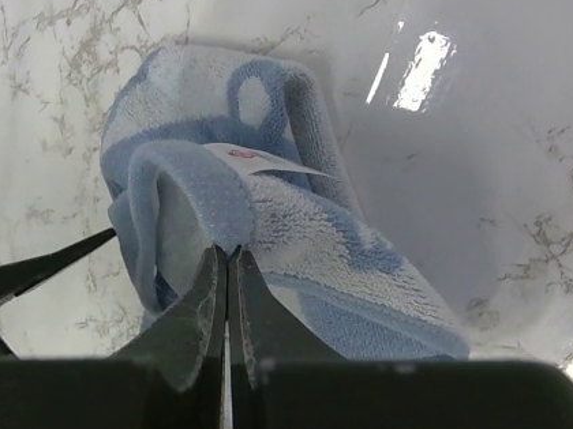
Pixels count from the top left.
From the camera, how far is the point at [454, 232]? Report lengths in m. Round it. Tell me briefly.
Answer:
From the viewpoint of this photo, the point at [454, 232] is 0.22 m away.
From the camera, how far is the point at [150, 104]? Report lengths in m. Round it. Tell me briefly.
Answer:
From the viewpoint of this photo, the point at [150, 104] is 0.26 m away.
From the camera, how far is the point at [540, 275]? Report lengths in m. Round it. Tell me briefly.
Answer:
From the viewpoint of this photo, the point at [540, 275] is 0.20 m away.
